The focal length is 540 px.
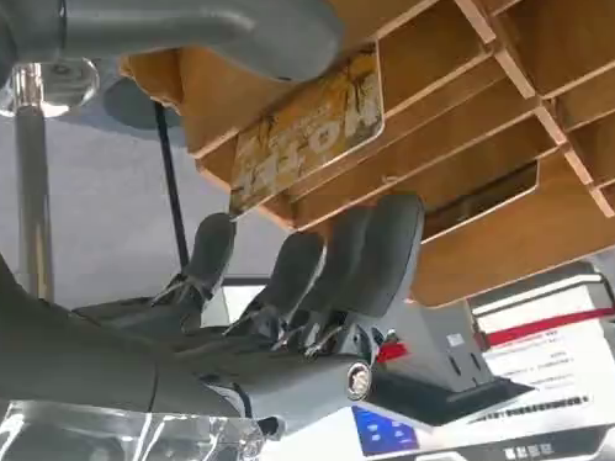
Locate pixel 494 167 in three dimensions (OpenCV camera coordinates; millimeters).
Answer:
(70, -24, 197)

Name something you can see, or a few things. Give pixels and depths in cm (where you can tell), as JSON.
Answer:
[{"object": "box", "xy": [545, 11], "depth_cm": 16.8}, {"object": "yellowish card", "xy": [306, 130]}]

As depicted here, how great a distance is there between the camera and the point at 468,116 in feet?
0.58

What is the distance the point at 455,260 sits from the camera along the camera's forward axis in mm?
255

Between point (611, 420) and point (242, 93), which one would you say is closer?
point (242, 93)

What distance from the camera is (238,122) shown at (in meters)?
0.17

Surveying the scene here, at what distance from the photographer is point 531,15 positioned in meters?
0.17

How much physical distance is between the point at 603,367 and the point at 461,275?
729.9 centimetres

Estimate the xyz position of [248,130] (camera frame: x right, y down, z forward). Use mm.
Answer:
(-19, -33, 175)

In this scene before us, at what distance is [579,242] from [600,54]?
3.63 inches

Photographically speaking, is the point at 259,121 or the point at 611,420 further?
the point at 611,420

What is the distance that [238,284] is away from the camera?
11.114ft

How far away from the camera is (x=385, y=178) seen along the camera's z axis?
0.643 ft

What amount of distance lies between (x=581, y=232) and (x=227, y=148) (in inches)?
5.94

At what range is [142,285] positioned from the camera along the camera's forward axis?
10.066 feet

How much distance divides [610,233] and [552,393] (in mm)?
7439

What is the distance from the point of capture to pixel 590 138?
0.648ft
